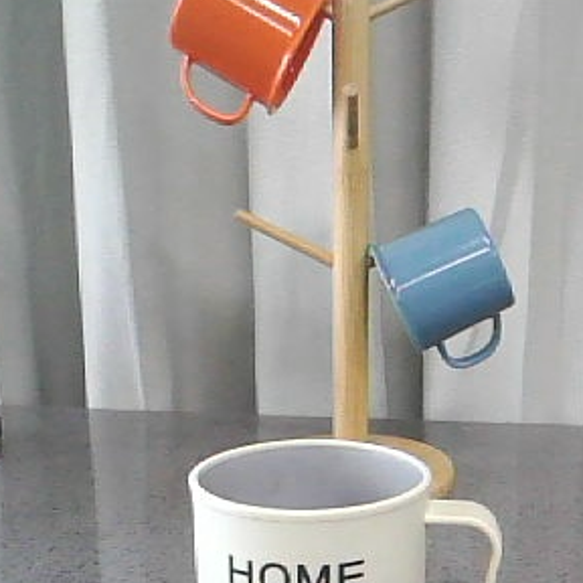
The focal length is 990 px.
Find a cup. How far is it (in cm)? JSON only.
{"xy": [247, 23], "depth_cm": 53.4}
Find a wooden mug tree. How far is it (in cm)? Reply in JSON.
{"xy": [355, 13], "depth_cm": 55.4}
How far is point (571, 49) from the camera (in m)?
0.704
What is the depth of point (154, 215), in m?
0.764
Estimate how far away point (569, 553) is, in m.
0.533
